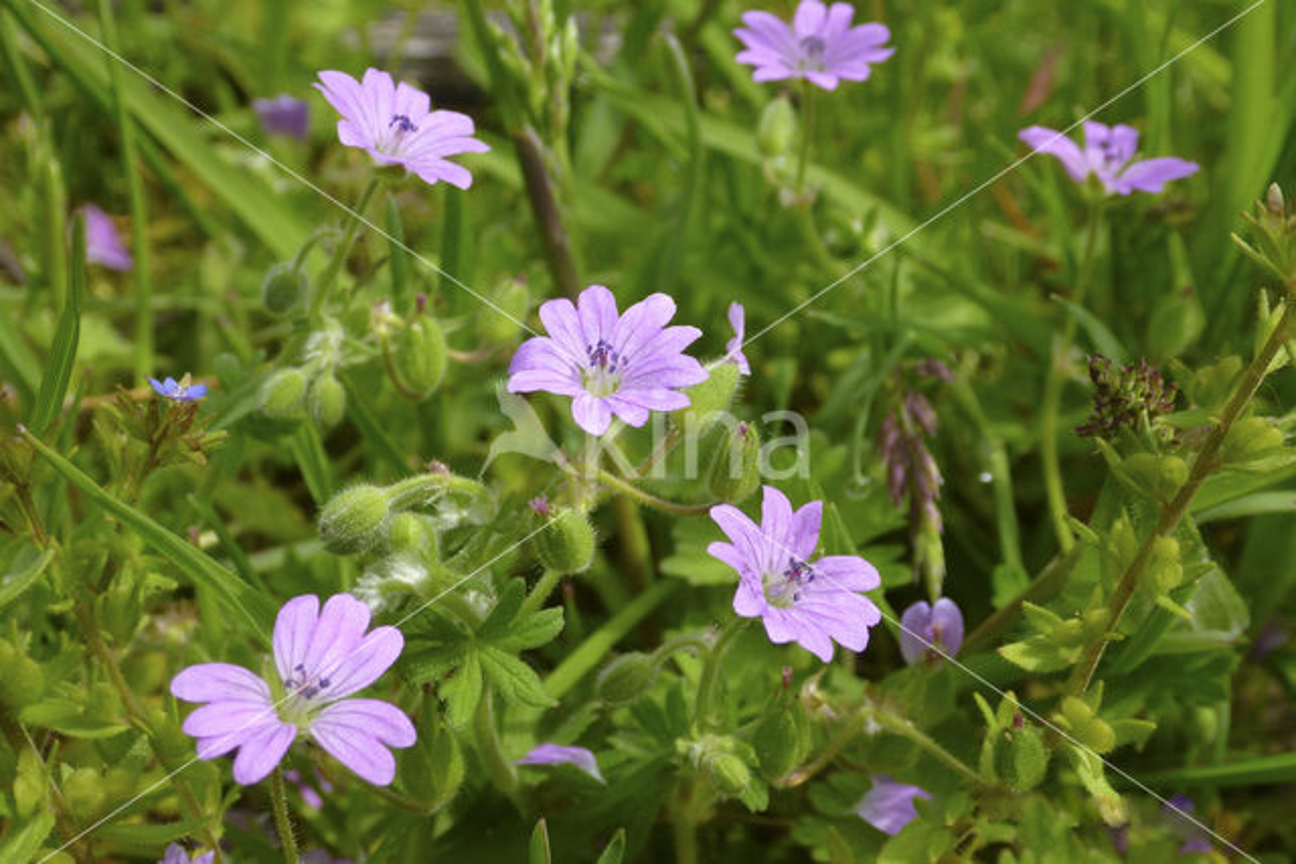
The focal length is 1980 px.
Estimate how far from the lens the seed pod at x=736, y=464 is. In centimeters, please. Digits only. -> 16.0
Is it the green flower bud at x=418, y=357 or the green stem at x=1185, y=494 that's closer to the camera? -> green stem
Could you estimate how far the surface at x=302, y=308 is from the camera? In centimeters, please. Digits only. -> 18.6
